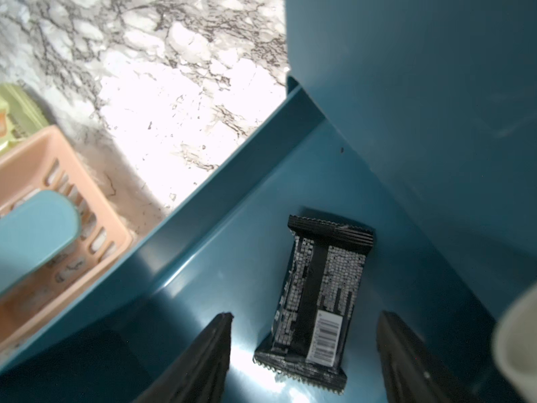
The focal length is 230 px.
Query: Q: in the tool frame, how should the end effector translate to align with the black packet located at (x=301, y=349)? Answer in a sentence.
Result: You point straight at the black packet after moving 0.0 centimeters to the right and 3.6 centimeters down.
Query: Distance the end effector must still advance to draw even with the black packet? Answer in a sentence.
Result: Depth-wise, along the approach, the black packet lies in front of the fingers by 1.4 centimeters.
